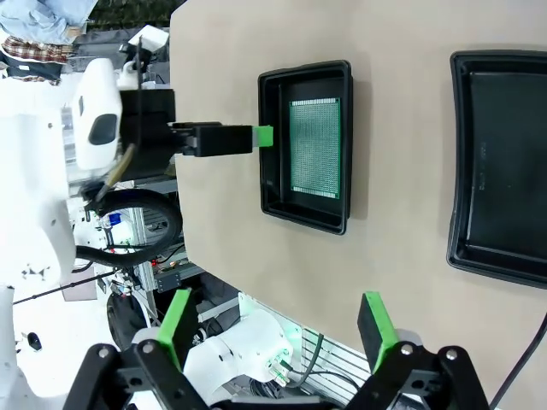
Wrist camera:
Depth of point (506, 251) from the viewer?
224 millimeters
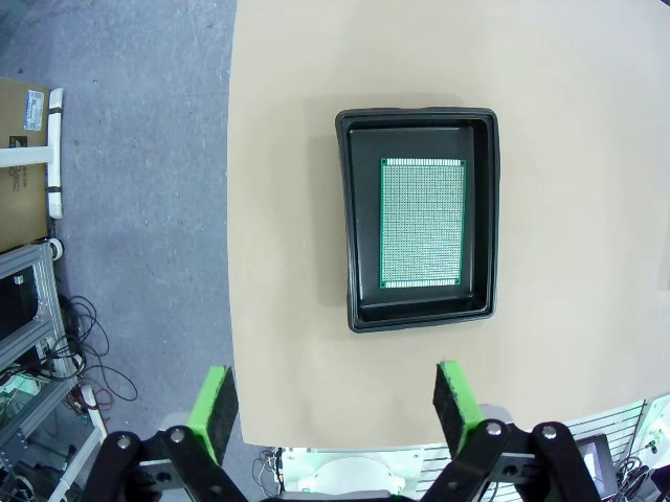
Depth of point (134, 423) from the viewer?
1419 millimeters
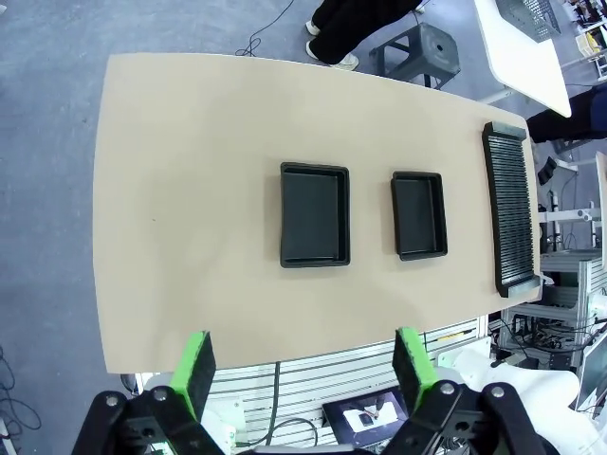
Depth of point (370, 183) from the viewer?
703 millimeters
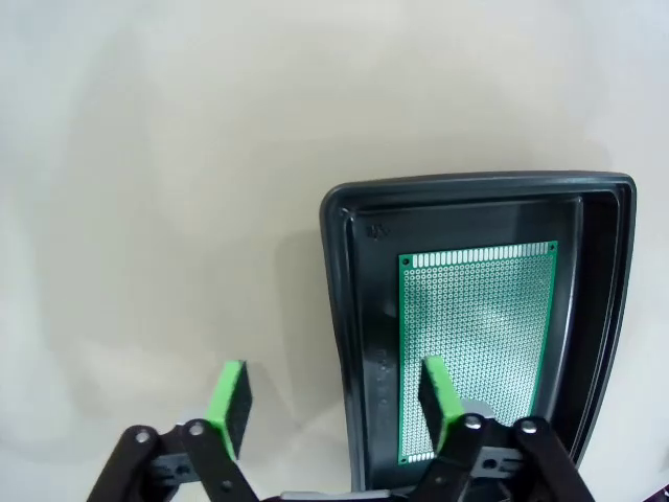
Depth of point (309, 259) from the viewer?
153 millimeters
